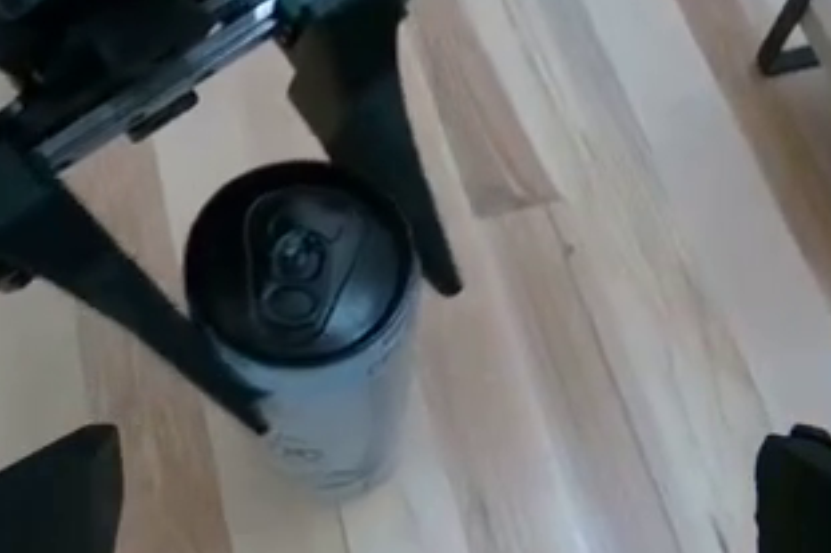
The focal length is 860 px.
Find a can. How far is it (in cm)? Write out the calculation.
Pixel: (303, 263)
Edges: (235, 371), (417, 270)
Apparent size = √((417 − 235)² + (371 − 270)²) = 208 px
Physical size ≈ 5.0 cm
Depth = focal length × physical size / apparent size = 860 × 5.0 / 208 = 20.7 cm
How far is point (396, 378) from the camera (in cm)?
23.9
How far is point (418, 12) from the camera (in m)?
0.427
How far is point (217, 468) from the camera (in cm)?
34.4
